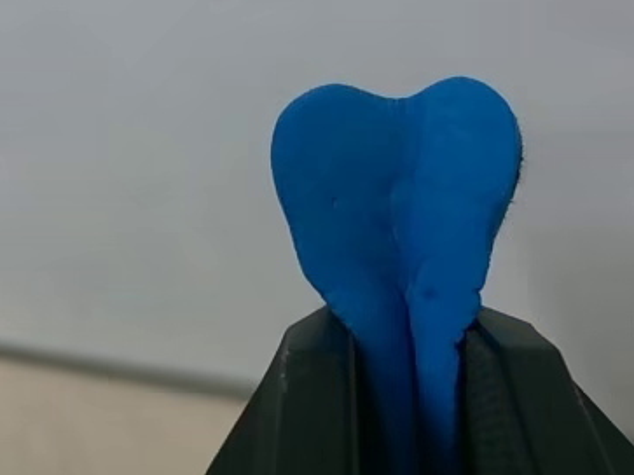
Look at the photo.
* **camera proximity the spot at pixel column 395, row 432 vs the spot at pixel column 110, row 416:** the spot at pixel column 395, row 432
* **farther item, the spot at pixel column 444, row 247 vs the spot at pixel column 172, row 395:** the spot at pixel column 172, row 395
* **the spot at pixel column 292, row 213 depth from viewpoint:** 88 mm
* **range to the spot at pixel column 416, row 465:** 79 mm
